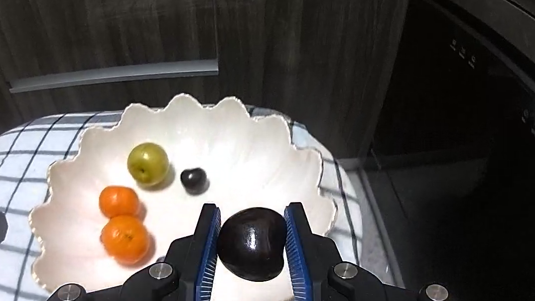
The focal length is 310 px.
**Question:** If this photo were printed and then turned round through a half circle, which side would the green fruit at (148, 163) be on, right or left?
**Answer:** right

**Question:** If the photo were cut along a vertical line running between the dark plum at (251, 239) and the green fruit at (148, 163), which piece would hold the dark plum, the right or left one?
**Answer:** right

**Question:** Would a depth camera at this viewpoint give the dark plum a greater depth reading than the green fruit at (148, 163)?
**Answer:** no

